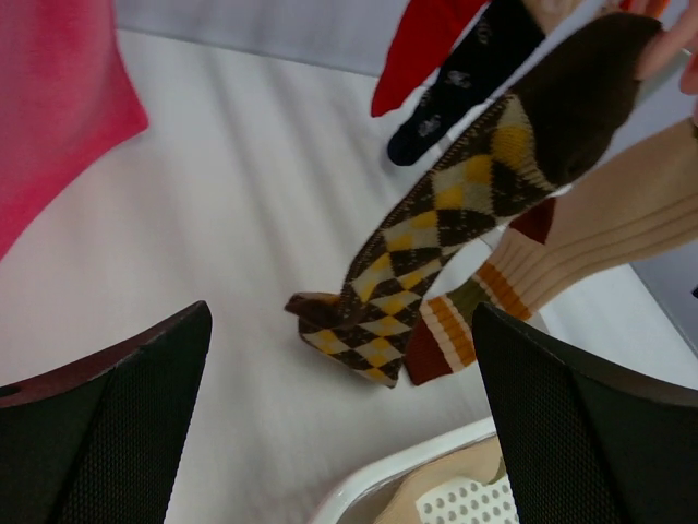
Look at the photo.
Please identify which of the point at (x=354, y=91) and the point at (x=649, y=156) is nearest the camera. point at (x=649, y=156)
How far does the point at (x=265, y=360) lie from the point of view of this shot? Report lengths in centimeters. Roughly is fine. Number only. 32
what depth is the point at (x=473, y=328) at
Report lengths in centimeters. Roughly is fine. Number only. 15
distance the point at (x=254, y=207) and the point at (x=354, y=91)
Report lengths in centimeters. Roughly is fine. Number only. 28
